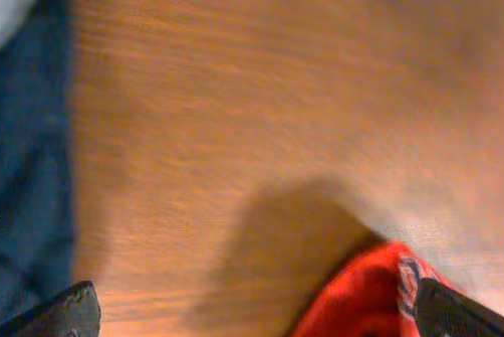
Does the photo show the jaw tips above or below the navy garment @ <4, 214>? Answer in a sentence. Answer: The jaw tips appear below the navy garment @ <4, 214> in the photo.
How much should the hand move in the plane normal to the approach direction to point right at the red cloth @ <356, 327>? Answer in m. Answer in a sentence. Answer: Aligning the claw with the red cloth @ <356, 327> in the gripper's frame takes 0.078 metres right and 0.142 metres down.
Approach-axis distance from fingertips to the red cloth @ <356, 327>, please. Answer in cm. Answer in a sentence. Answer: To be level with the red cloth @ <356, 327>, the gripper must still advance 10.8 centimetres.
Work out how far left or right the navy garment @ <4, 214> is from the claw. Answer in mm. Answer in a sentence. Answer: I need to move sideways to line up with the navy garment @ <4, 214>, and the move is 119 millimetres left.
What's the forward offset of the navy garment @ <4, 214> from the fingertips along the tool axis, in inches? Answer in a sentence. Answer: Measured along the approach axis, the fingertips are short of the navy garment @ <4, 214> by 2.3 inches.
